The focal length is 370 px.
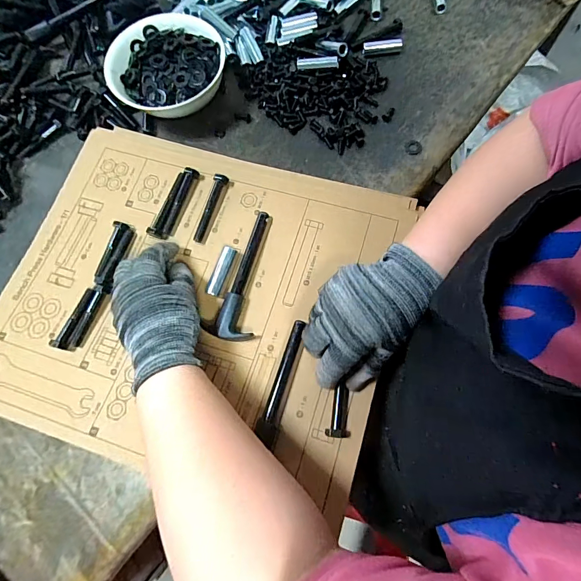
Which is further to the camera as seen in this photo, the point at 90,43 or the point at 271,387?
the point at 90,43

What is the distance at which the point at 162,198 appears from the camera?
1.332 feet

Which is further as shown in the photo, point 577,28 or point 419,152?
point 577,28

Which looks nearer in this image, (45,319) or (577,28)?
(45,319)

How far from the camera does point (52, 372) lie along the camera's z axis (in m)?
0.374

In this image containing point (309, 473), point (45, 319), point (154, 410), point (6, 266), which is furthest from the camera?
point (6, 266)

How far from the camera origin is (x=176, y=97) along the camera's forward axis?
415mm

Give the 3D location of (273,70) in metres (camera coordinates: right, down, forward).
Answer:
(-0.022, -0.289, 0.453)

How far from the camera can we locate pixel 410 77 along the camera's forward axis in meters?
0.433

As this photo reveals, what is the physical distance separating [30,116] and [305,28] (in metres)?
0.368

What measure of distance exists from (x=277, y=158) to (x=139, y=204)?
0.163 metres

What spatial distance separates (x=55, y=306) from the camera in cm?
39.4

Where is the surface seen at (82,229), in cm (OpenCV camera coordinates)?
(-22.4, -6.9, 41.4)

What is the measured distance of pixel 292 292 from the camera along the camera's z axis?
0.361 meters

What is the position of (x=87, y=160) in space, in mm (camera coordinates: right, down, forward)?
(-231, -152, 430)

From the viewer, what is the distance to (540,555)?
131 millimetres

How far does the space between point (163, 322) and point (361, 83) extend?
14.31 inches

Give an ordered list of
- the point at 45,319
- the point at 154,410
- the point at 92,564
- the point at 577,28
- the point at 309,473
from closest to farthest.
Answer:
the point at 154,410, the point at 309,473, the point at 92,564, the point at 45,319, the point at 577,28

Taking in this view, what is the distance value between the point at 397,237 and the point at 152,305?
0.230 m

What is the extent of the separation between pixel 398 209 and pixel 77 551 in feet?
1.368

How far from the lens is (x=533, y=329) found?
180 mm

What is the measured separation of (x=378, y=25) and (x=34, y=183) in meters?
0.489

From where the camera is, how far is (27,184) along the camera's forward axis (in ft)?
1.521
